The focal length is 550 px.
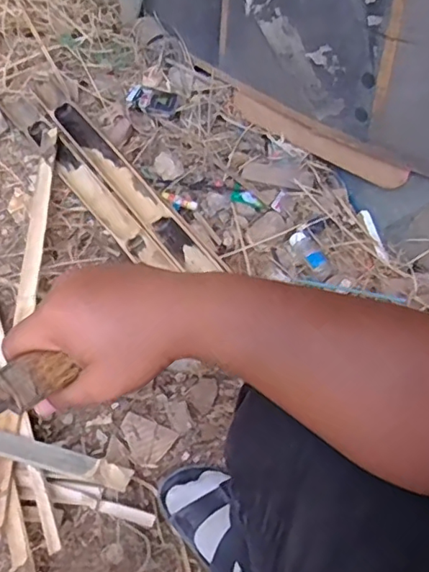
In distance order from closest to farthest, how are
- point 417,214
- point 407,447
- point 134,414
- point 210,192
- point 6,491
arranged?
point 407,447 → point 6,491 → point 134,414 → point 417,214 → point 210,192

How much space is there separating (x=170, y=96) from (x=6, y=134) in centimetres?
35.4

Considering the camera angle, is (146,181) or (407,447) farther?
(146,181)

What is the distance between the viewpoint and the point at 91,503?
761 mm

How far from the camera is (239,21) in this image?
108.4cm

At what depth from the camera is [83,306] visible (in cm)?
34.7

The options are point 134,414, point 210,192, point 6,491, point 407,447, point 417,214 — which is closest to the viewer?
point 407,447

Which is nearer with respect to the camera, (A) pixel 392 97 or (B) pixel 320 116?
(A) pixel 392 97

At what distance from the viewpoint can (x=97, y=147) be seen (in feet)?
3.620

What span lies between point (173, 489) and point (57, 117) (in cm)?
77.5

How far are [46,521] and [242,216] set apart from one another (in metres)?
0.605

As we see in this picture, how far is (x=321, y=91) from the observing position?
3.181 feet

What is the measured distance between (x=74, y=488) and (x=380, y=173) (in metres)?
0.715

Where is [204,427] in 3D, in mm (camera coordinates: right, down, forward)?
(-14, 209, 844)

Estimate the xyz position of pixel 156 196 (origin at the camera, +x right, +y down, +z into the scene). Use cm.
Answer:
(-11.0, -17.3, 104.4)

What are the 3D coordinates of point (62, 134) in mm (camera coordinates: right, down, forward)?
(-308, -311, 1105)

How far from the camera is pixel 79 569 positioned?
74.6 cm

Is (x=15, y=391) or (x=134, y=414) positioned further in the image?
(x=134, y=414)

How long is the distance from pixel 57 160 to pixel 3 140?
166 millimetres

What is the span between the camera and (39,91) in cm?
119.5

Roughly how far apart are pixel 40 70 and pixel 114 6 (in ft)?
1.023

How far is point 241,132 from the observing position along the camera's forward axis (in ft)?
3.762

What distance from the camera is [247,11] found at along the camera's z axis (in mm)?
1051
